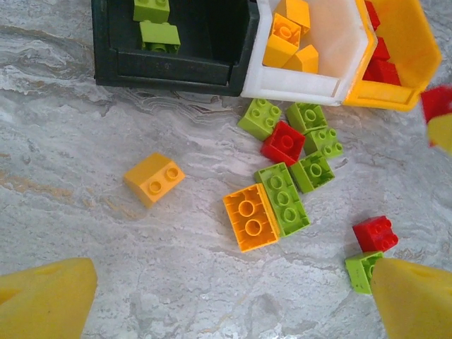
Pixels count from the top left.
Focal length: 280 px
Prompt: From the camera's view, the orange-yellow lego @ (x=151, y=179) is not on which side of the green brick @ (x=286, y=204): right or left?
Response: Right

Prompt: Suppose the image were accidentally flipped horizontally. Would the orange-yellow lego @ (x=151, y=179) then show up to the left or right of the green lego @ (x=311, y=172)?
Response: Right

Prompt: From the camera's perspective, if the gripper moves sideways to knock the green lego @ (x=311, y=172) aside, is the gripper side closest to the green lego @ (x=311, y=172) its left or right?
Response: Right

